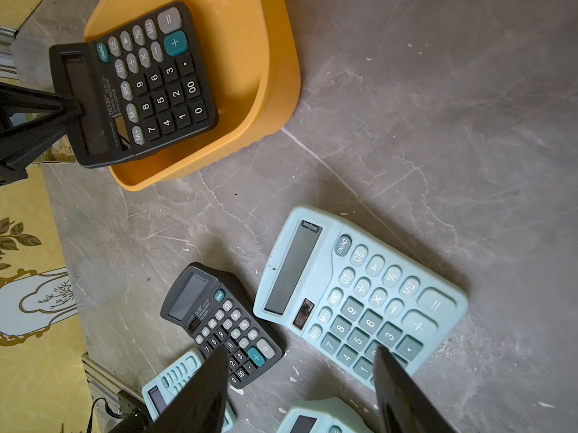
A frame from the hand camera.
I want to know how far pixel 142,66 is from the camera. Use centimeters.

Around 24.6 centimeters.

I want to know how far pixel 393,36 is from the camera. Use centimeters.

Around 18.0 centimeters.

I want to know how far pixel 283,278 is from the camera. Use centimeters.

Around 22.4 centimeters.

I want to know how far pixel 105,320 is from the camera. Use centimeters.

Around 57.2 centimeters.

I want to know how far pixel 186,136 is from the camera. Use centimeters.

Around 24.8 centimeters.

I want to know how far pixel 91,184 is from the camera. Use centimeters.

Around 48.3 centimeters.

